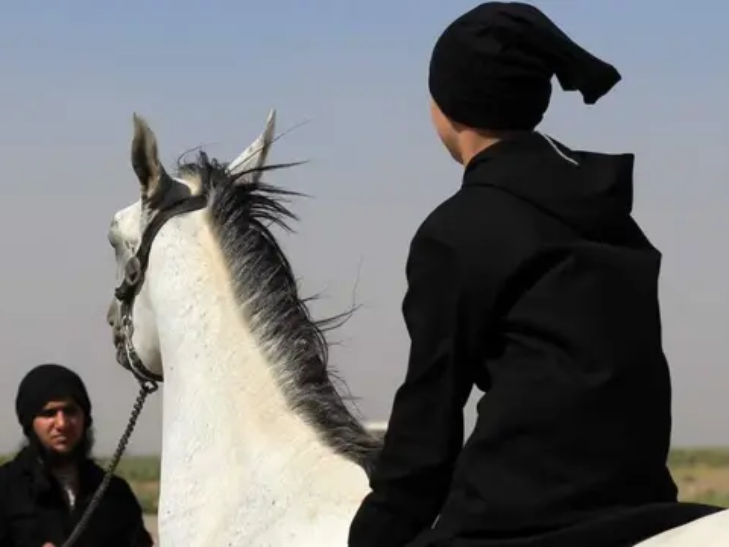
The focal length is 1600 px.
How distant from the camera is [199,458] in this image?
181 inches

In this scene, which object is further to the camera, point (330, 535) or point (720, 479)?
point (720, 479)

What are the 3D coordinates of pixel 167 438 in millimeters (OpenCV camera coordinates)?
(-588, 493, 4763)

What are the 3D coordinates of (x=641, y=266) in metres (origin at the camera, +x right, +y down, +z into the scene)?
(0.57, -0.01, 3.31)

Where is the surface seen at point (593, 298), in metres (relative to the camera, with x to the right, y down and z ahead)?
(0.46, 0.05, 3.23)

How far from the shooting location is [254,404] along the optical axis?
4.52m

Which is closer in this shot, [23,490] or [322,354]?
[322,354]

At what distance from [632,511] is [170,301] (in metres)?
2.06

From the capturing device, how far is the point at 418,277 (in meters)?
3.23

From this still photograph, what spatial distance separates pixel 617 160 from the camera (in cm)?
340

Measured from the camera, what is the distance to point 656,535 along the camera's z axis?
321 cm

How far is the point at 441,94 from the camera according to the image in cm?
343

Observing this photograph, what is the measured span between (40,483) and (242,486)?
2.53m

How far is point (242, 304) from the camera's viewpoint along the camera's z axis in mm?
4674

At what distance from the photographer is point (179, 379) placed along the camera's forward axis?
4.79 metres

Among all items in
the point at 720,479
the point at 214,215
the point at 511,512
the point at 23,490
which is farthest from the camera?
the point at 720,479

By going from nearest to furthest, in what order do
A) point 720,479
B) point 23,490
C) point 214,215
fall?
1. point 214,215
2. point 23,490
3. point 720,479

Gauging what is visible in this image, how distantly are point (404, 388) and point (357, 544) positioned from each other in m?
0.39

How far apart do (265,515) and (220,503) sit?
0.23 metres

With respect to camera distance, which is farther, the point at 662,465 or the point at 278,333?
the point at 278,333

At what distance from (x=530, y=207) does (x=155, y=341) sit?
7.09ft

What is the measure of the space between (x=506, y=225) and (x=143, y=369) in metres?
2.34

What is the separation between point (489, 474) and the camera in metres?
3.21
